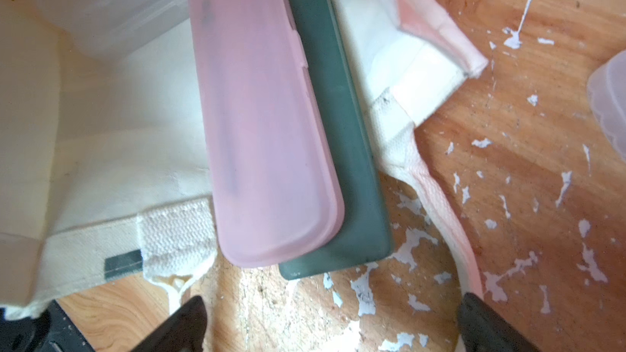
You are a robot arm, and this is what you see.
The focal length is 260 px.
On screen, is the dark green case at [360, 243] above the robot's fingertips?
yes
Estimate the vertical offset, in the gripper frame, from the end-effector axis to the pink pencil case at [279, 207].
up 0.006 metres
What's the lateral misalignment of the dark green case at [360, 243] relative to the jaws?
right 0.014 metres
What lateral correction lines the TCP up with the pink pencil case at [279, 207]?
left 0.030 metres
